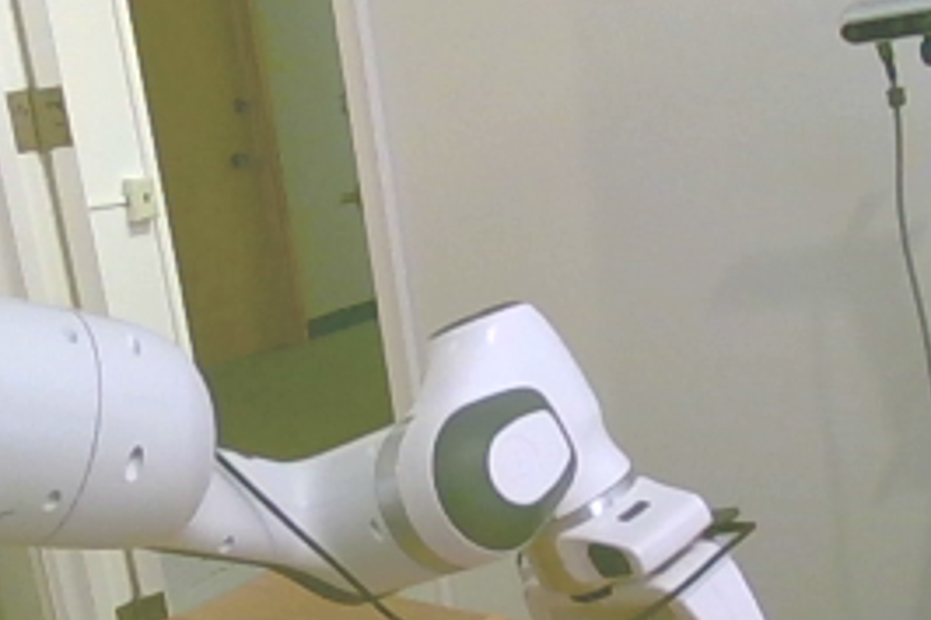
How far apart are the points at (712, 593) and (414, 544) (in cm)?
17.4
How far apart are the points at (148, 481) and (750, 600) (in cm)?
37.4
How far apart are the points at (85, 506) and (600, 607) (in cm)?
39.4
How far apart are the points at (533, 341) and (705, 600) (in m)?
0.182
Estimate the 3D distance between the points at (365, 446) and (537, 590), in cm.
19.2
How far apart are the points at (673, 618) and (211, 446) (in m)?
0.326
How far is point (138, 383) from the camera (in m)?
0.595
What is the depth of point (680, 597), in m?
0.791
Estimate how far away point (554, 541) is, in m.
0.838
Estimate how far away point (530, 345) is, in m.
0.824
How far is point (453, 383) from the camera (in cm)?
79.2
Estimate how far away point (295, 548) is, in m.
0.803
